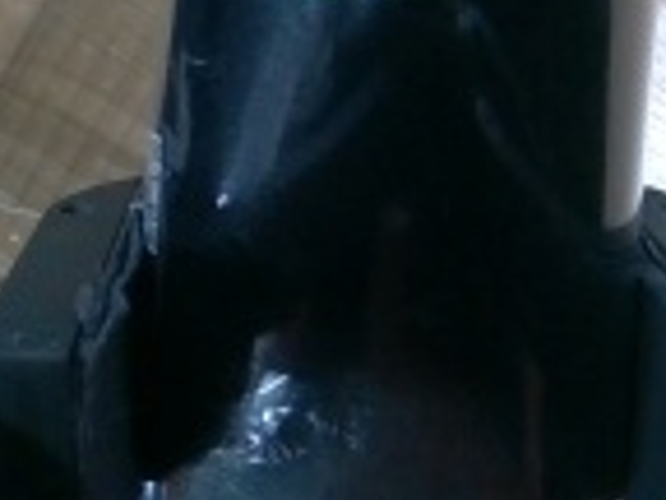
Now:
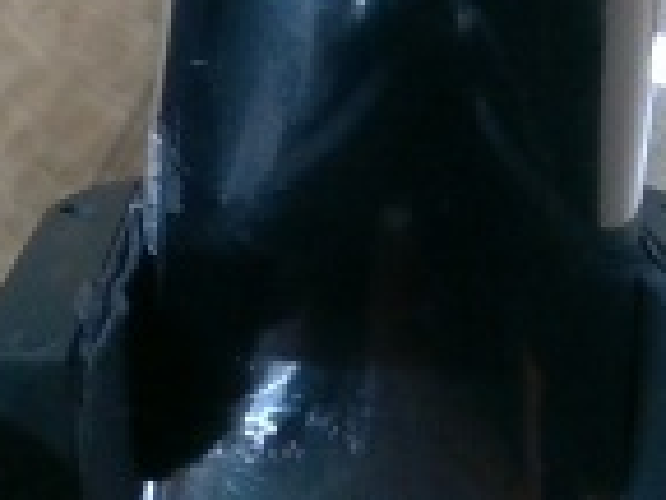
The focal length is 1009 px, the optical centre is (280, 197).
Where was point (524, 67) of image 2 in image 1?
on the gripper
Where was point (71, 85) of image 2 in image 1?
out of view
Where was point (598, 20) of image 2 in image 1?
on the gripper
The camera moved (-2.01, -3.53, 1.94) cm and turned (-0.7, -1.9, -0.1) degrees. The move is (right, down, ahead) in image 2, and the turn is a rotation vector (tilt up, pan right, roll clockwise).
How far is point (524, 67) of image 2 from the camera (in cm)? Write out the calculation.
Same point in image 1: it moves with the camera, so can't triangulate
Estimated depth ≈ 7.4 cm
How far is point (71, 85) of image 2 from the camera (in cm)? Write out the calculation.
Same point in image 1: out of view, so can't triangulate
Estimated depth ≈ 24.7 cm
